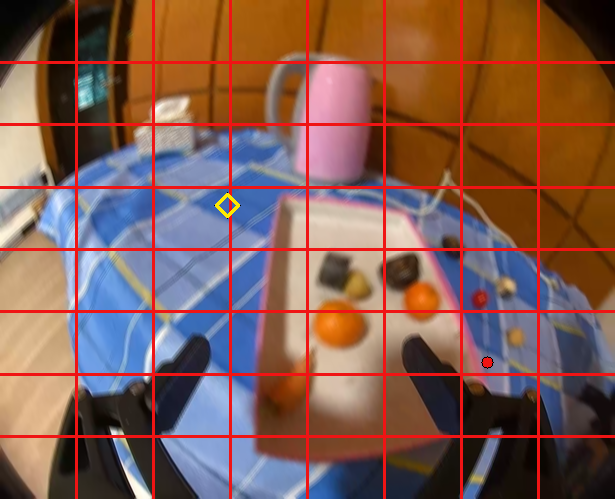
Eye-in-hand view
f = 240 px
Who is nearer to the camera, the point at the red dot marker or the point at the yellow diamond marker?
The point at the red dot marker.
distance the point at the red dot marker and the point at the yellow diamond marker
42.0 cm.
